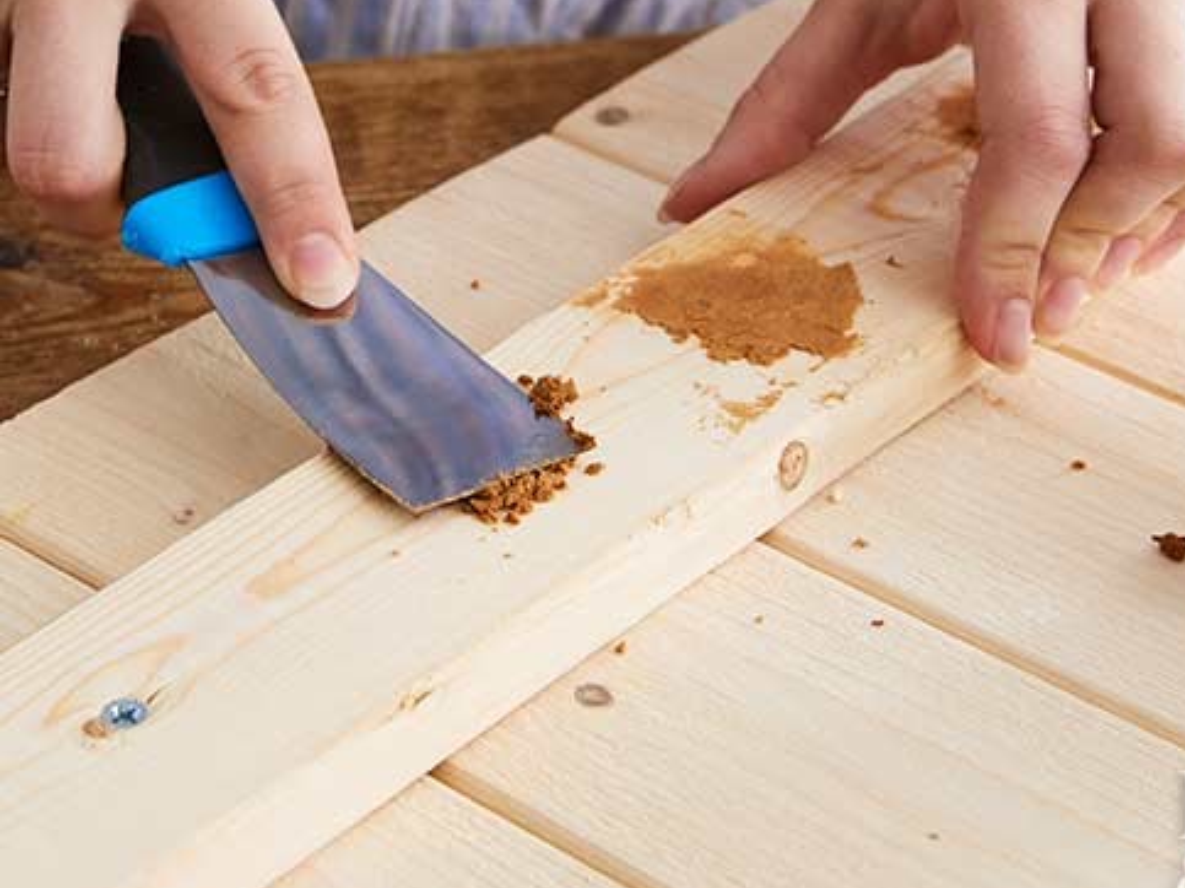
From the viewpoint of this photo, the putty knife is 32.7 inches away.
